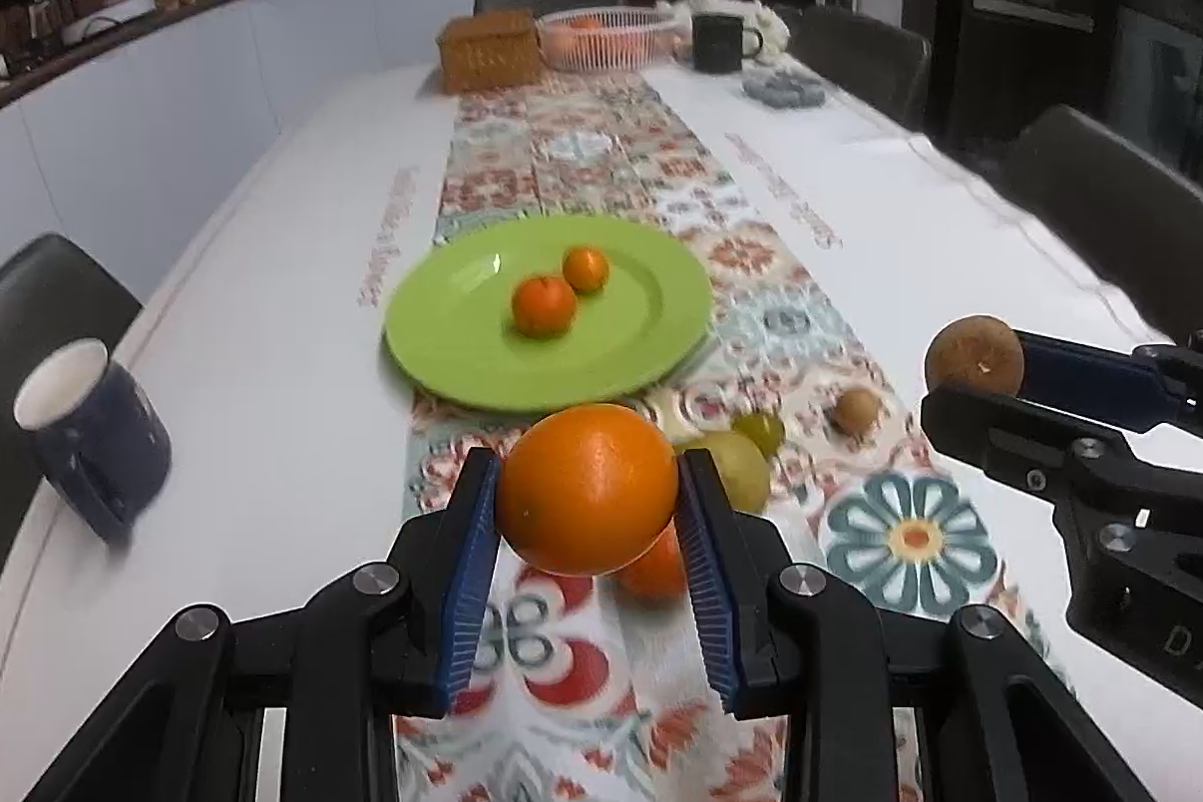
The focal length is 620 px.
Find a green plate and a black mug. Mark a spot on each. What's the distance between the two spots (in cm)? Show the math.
Green plate: at (645, 331), depth ~ 38.9 cm
Black mug: at (720, 42), depth ~ 90.4 cm
Offset across the image ~ 47.7 cm
Depth offset = 90.4 - 38.9 = 51.5 cm
Distance = sqrt(offset across the image**2 + depth offset**2) = sqrt(47.7**2 + 51.5**2) = 70.2 cm
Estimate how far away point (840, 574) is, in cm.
24.7
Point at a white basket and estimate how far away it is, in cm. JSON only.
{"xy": [610, 37], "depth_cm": 93.0}
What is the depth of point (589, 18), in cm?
108.8
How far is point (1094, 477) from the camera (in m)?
0.078
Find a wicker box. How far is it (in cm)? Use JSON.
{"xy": [491, 52], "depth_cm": 89.2}
